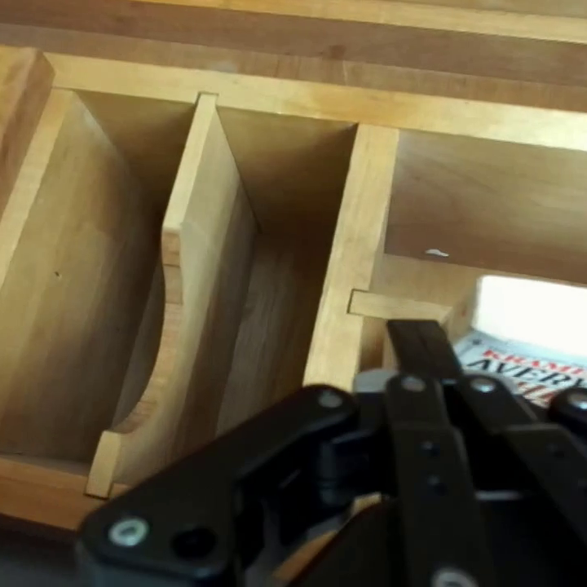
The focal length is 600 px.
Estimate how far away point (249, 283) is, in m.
0.38
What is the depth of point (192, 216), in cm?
25.4
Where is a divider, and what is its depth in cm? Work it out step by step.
Location: (356, 251)
Edges: (331, 252), (378, 262)
Apparent size = √((378 - 331)² + (262 - 252)²) = 48 px
True size ≈ 1.9 cm
Distance = focal length · true size / apparent size = 600 · 1.9 / 48 = 23.8 cm
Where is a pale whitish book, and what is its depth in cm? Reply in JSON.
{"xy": [559, 335], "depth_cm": 16.4}
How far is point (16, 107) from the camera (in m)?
0.25
